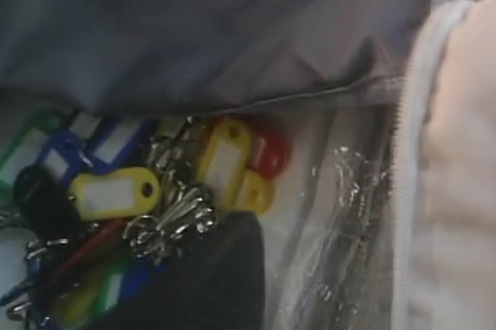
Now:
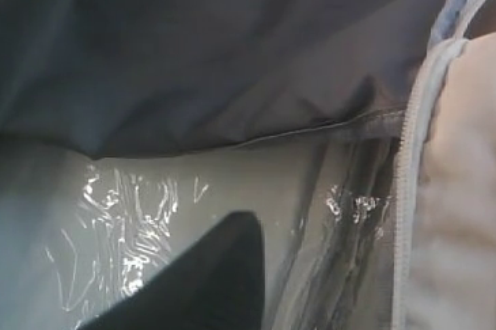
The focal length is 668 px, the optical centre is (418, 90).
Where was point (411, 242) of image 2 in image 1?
[409, 229]
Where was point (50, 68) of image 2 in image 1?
[46, 22]
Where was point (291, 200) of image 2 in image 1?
[296, 160]
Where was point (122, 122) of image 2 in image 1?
[121, 79]
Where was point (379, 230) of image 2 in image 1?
[387, 191]
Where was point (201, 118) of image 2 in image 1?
[201, 77]
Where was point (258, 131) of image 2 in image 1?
[258, 93]
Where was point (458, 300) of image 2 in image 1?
[459, 290]
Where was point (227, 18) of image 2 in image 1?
out of view
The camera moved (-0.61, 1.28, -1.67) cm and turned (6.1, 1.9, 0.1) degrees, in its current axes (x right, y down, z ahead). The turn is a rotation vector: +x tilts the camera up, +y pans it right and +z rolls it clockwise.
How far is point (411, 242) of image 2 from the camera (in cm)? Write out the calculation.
In image 1: (409, 229)
Lens distortion: small
With the camera's turn undone = (409, 229) rotated by (-6.1, -1.9, -0.1) degrees = (387, 305)
Disparity in y = 305 - 242 = 63 px
Pixels from centre = 305 - 90 = 215 px
Depth = (focal length * move down - pixels from centre * move ahead) / disparity = (668 * 1.28 - 215 * (-1.67)) / 63 = (855.04 - (-359.05)) / 63 = 1214.09 / 63 = 19.3 cm
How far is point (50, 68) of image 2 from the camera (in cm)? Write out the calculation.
In image 1: (46, 22)
Lens distortion: small
With the camera's turn undone = (46, 22) rotated by (-6.1, -1.9, -0.1) degrees = (18, 93)
Disparity in x = 18 - 50 = -32 px
Pixels from centre = 18 - 418 = -400 px
Depth = (focal length * move right - pixels from centre * move ahead) / disparity = (668 * (-0.61) - (-400) * (-1.67)) / (-32) = (-407.48 - 668) / (-32) = -1075.48 / (-32) = 33.6 cm
